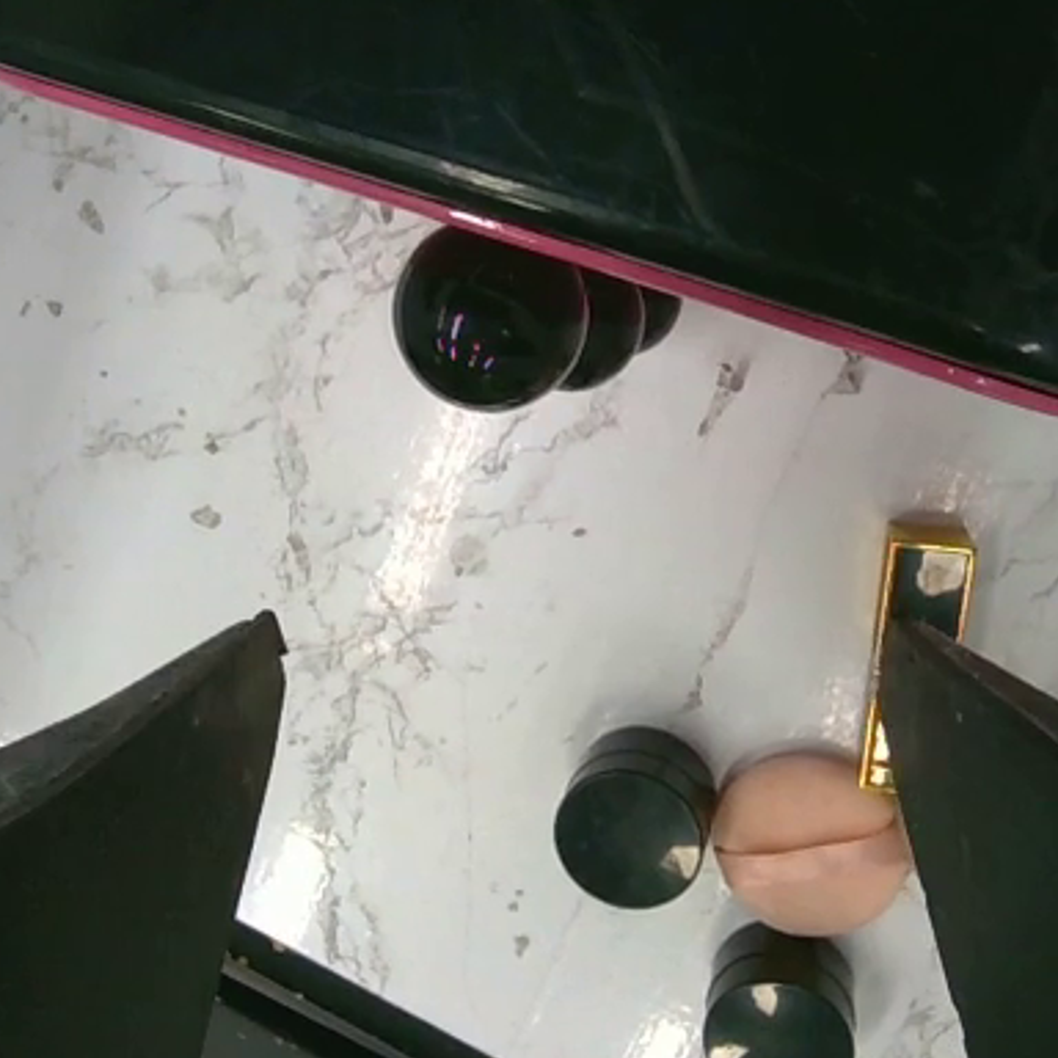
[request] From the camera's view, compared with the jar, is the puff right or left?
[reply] right
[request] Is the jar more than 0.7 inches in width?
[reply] Yes
